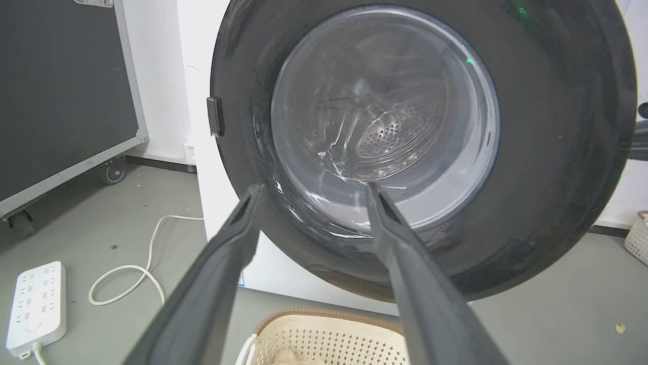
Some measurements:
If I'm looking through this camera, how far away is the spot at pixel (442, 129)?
40.2 cm
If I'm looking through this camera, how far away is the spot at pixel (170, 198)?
98.0 cm
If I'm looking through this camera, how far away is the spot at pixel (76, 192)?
97.5 cm
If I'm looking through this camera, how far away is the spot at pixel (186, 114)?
104.5 cm
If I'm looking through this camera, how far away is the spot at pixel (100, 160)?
90.9 cm
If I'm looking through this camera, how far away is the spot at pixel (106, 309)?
56.9 cm
